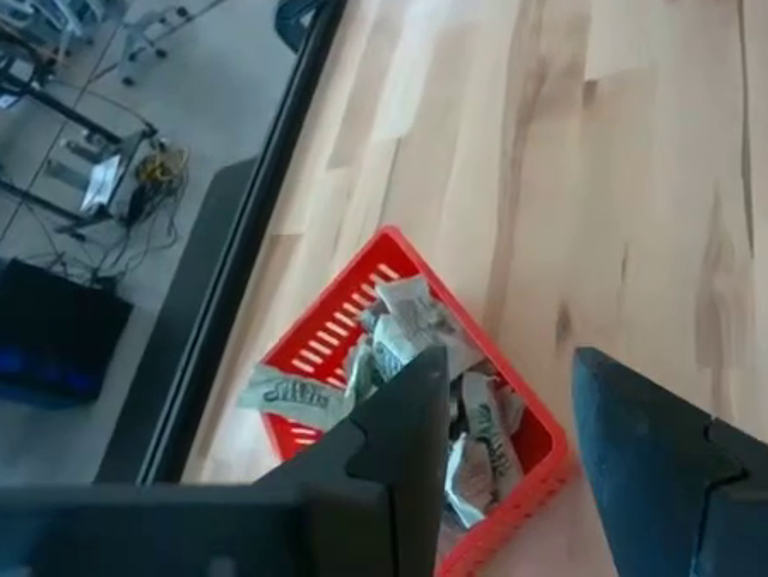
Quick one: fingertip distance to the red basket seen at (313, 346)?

Close to 20.9 centimeters.

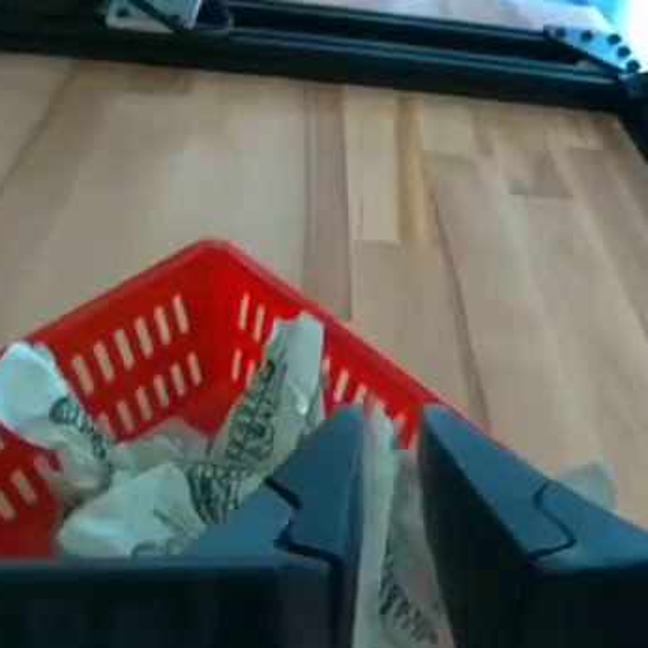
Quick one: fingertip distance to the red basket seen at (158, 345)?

Close to 10.8 centimeters.

